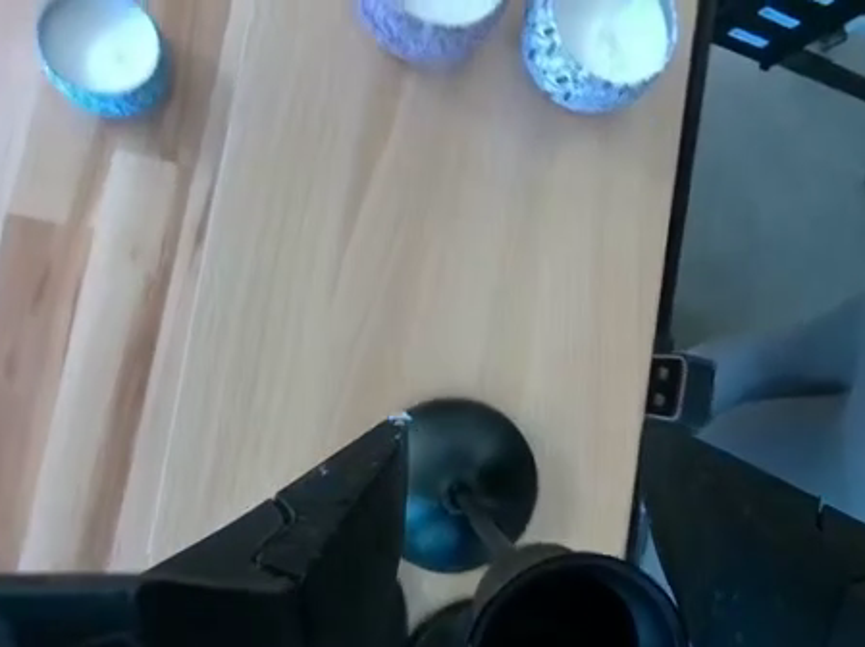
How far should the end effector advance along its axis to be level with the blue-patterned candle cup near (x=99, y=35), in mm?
About 273 mm.
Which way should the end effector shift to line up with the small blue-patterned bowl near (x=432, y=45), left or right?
Left.
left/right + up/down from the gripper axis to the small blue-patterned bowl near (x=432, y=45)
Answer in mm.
24 mm left, 85 mm up.
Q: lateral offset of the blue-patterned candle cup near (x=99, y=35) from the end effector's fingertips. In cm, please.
21.0 cm left.
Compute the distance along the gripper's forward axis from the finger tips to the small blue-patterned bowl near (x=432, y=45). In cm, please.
About 16.9 cm.
